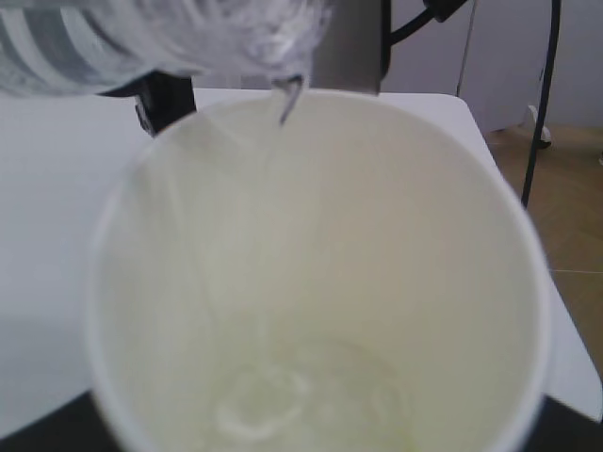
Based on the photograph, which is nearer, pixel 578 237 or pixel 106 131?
pixel 106 131

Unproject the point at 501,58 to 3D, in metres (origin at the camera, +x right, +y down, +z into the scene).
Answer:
(0.649, -0.492, 1.515)

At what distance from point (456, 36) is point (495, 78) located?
0.746ft

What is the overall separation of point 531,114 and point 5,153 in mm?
1674

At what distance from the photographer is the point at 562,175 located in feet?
5.519

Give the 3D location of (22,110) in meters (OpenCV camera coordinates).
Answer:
(-0.301, -0.108, 0.505)

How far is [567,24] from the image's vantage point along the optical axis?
157.9cm

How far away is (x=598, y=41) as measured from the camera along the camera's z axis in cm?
163.1

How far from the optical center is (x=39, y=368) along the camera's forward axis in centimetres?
23.6

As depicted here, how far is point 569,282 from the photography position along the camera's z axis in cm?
126.2

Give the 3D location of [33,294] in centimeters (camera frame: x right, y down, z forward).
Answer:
(-16.0, 5.0, 28.0)

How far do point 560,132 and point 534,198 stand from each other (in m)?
0.547

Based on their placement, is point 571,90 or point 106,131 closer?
point 106,131

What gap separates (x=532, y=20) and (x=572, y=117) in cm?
54.1

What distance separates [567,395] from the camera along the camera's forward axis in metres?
0.218

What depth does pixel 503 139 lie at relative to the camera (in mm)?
1880

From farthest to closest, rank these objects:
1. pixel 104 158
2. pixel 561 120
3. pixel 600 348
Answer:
pixel 561 120 → pixel 600 348 → pixel 104 158

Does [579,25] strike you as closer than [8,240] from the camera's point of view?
No

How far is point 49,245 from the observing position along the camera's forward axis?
317 mm

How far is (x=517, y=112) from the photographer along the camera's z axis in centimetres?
165.7

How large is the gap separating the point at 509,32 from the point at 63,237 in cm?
151.5

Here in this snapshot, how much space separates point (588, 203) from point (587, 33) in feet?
1.944

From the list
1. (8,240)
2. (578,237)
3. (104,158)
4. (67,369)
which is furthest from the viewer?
(578,237)
